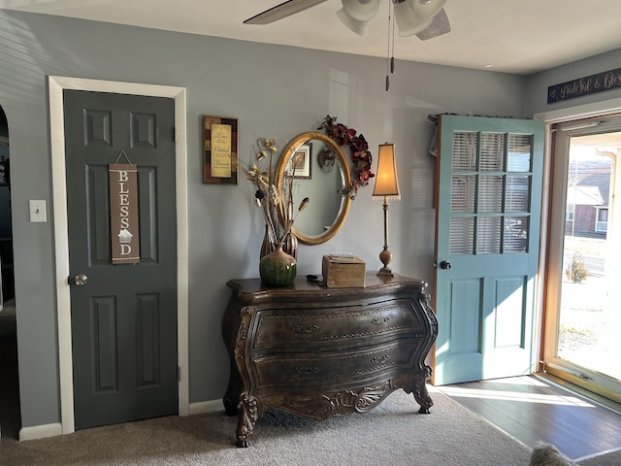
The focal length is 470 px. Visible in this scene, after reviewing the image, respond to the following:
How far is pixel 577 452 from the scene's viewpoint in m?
2.60

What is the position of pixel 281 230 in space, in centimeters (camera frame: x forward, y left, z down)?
(302, 19, -2)

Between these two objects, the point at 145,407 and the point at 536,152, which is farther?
the point at 536,152

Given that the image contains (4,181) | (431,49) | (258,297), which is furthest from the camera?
(4,181)

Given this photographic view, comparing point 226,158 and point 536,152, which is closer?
point 226,158

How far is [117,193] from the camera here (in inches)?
106

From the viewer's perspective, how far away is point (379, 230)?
10.9 feet

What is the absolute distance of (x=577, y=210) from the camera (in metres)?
3.59

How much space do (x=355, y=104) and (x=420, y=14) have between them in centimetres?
153

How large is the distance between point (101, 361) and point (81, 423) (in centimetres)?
37

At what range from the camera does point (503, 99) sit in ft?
11.9

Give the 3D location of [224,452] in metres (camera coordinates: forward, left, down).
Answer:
(2.50, 0.46, 1.18)

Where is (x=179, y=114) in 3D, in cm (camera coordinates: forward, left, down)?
(276, 77, -70)

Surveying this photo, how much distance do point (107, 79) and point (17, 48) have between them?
45cm

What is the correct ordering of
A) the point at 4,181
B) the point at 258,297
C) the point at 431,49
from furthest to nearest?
the point at 4,181
the point at 431,49
the point at 258,297

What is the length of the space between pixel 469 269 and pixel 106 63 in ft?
9.03

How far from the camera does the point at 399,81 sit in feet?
10.8

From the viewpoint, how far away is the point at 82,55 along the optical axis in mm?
2574

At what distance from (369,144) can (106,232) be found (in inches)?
70.8

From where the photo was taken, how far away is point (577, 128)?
3475mm

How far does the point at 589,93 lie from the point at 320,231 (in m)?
2.09

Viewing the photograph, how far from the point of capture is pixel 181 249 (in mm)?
2840

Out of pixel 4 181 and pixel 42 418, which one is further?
pixel 4 181
